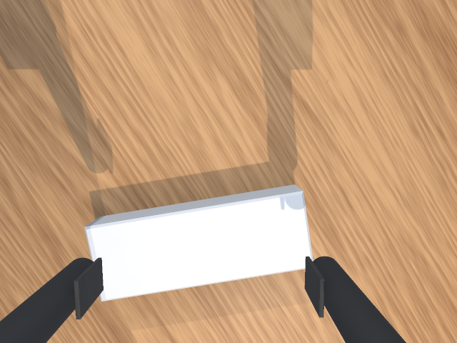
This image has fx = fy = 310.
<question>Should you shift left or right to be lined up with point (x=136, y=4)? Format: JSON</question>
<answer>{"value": "left"}</answer>
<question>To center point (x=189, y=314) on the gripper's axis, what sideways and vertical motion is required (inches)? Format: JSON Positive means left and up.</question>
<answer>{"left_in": 0.6, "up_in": -2.3}</answer>
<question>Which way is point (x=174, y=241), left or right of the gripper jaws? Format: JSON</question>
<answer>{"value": "left"}</answer>
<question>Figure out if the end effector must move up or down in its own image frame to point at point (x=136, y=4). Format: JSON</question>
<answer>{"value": "up"}</answer>
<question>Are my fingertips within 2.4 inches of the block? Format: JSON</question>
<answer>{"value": true}</answer>
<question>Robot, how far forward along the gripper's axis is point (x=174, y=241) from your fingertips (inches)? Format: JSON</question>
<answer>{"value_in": 1.5}</answer>
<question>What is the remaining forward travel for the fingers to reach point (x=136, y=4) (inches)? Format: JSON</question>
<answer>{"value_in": 2.6}</answer>
